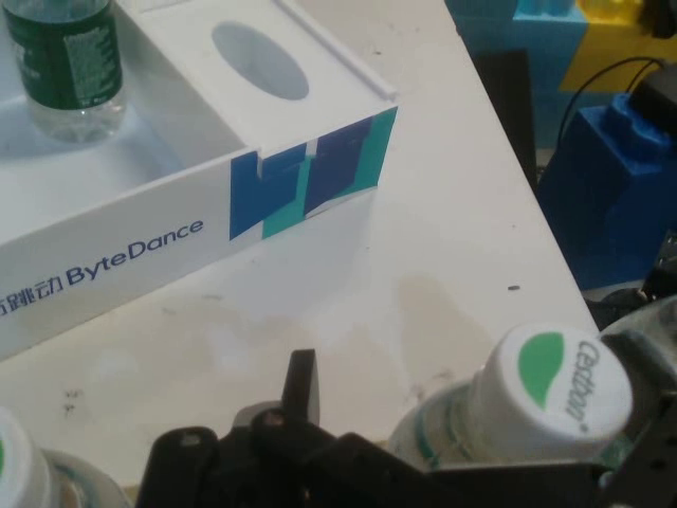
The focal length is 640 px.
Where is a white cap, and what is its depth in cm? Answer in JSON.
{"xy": [551, 397], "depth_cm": 13.9}
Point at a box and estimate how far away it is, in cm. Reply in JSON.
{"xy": [257, 124], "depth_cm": 35.9}
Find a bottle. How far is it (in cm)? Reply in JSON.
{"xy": [67, 53], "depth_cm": 36.9}
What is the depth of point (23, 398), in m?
0.316
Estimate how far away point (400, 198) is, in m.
0.450
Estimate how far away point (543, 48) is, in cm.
122.4
